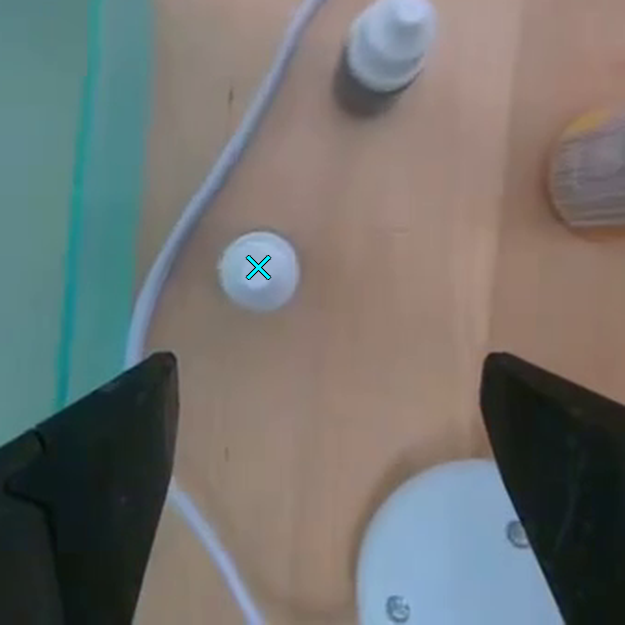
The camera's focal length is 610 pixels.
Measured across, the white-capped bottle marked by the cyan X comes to 1.7 cm.
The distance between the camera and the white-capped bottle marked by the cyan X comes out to 12.6 cm.
